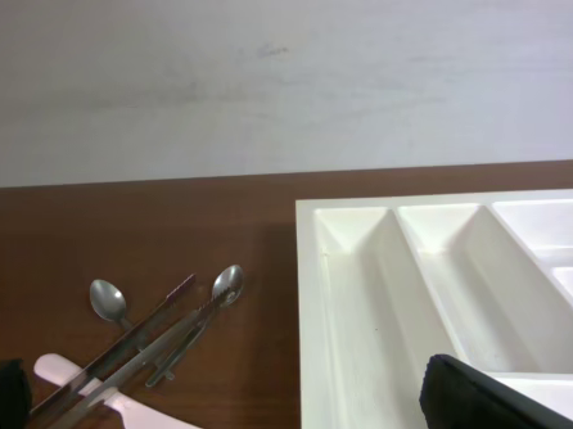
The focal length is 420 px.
(1) relative position of the pale pink plastic knife wrt fingertips in gripper coords
Roughly is fine.
Solution: 5 cm to the left, 16 cm down and 12 cm forward in the gripper frame.
